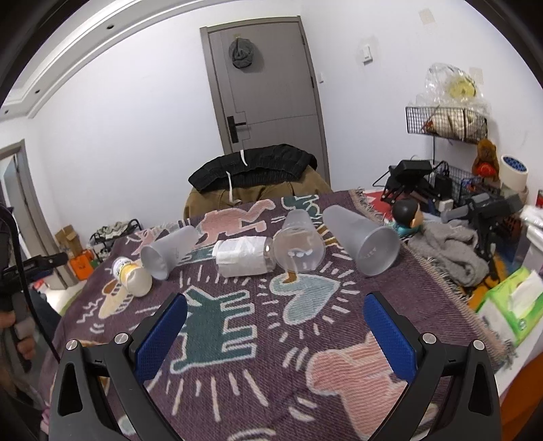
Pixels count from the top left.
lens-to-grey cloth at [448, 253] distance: 0.27 m
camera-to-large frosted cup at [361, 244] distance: 0.28 m
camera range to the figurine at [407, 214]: 0.34 m
